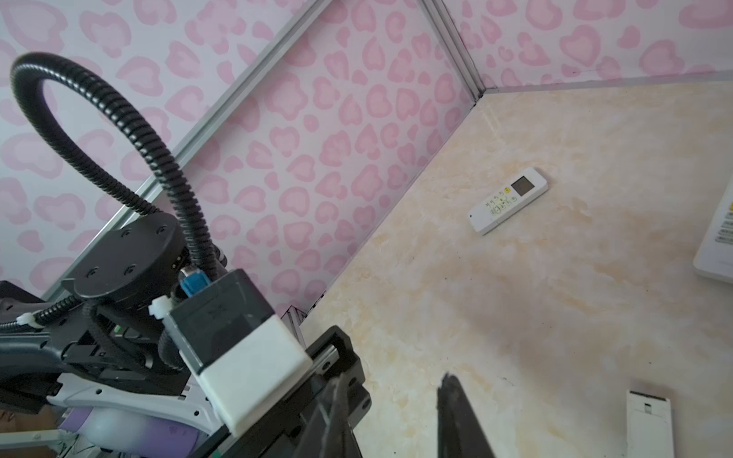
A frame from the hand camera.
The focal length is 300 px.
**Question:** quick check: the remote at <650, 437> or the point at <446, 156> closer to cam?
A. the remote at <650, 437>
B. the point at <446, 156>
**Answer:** A.

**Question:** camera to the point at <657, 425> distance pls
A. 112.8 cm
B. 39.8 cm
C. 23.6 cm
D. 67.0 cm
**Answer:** C.

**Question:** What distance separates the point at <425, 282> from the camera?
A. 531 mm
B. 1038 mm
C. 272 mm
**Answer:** A.

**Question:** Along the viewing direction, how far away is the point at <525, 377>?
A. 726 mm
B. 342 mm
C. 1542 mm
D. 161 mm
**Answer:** B.

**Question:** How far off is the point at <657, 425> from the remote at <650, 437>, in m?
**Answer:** 0.011 m

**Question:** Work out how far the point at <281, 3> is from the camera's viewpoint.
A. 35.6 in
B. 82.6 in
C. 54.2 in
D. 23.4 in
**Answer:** D.

